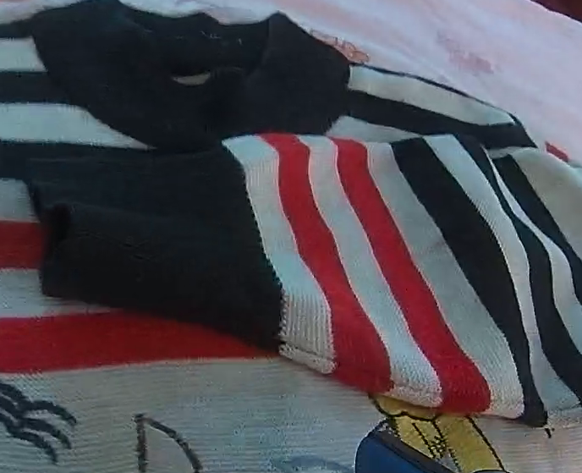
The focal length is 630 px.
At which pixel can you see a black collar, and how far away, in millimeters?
[194,71], 279 millimeters

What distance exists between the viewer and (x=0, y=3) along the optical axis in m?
0.273

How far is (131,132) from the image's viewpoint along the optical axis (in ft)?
0.798

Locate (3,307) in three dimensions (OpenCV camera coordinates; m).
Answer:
(-0.086, 0.021, 0.176)

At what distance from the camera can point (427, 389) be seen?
8.28 inches

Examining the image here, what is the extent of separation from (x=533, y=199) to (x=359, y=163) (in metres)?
0.107

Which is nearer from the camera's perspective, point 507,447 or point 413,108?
point 507,447

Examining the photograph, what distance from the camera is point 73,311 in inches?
7.28

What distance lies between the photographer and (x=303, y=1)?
1.224 ft

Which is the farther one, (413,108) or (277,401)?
(413,108)

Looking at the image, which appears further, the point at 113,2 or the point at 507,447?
the point at 113,2

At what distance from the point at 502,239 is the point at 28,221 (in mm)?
196

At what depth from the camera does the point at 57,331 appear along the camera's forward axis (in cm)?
17.9

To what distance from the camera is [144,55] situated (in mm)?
266

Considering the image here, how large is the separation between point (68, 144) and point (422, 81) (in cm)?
20.7

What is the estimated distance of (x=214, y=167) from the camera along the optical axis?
0.229 metres

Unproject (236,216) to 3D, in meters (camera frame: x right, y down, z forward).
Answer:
(-0.019, -0.007, 0.220)

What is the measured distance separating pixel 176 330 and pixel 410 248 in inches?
4.17
